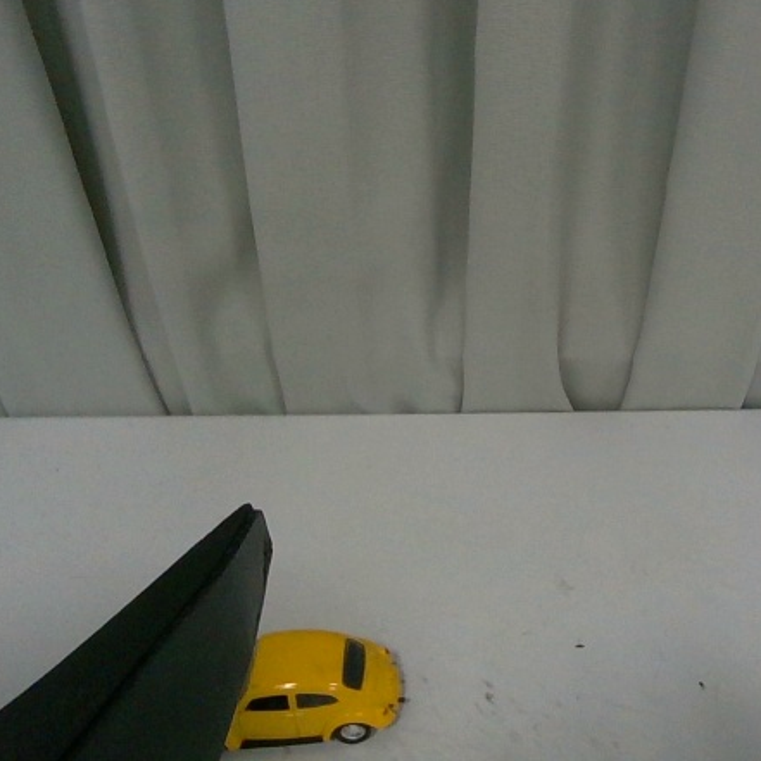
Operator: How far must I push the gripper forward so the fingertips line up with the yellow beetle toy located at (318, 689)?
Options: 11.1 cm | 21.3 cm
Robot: 11.1 cm
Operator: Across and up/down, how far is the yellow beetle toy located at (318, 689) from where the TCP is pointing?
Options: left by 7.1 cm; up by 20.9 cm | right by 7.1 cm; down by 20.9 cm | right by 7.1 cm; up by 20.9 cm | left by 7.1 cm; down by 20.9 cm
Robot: left by 7.1 cm; down by 20.9 cm
